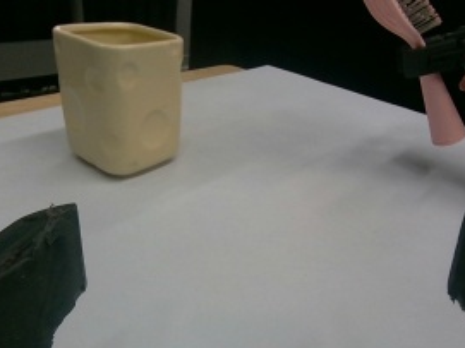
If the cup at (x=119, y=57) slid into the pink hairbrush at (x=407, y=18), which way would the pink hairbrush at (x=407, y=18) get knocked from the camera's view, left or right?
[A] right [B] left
A
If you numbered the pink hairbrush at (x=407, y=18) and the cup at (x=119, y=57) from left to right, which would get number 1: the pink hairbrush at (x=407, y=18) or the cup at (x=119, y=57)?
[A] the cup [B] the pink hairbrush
A
